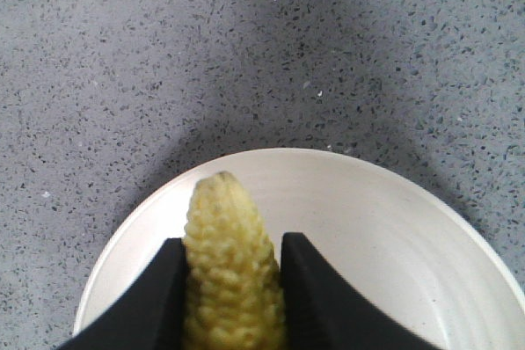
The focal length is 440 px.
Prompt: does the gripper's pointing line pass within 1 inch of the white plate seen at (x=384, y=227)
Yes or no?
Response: no

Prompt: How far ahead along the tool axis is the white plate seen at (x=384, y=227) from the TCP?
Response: roughly 5.1 centimeters

